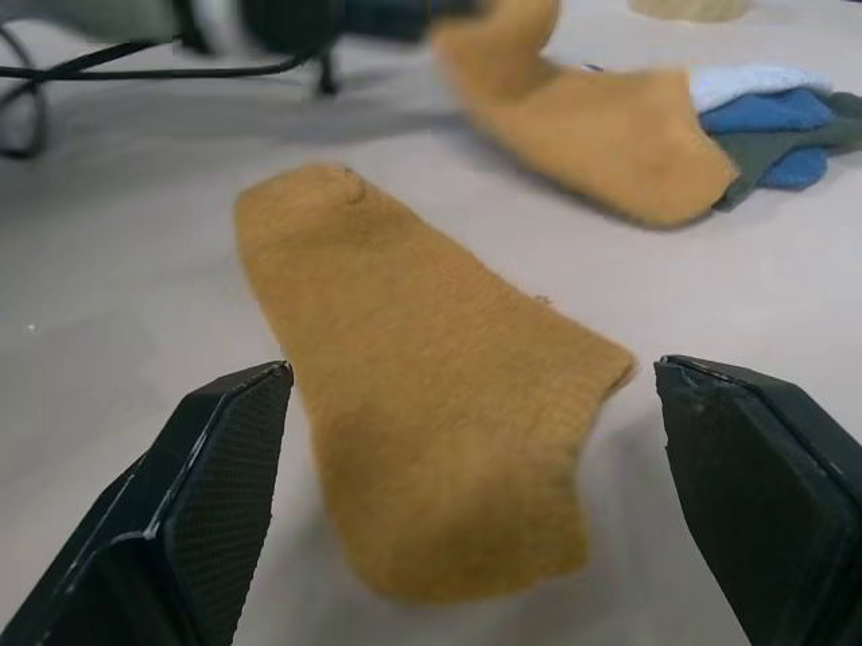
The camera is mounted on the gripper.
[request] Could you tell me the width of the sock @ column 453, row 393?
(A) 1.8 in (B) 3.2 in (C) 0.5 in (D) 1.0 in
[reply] (B)
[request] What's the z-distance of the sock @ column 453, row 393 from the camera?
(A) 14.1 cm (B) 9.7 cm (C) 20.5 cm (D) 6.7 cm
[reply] (A)
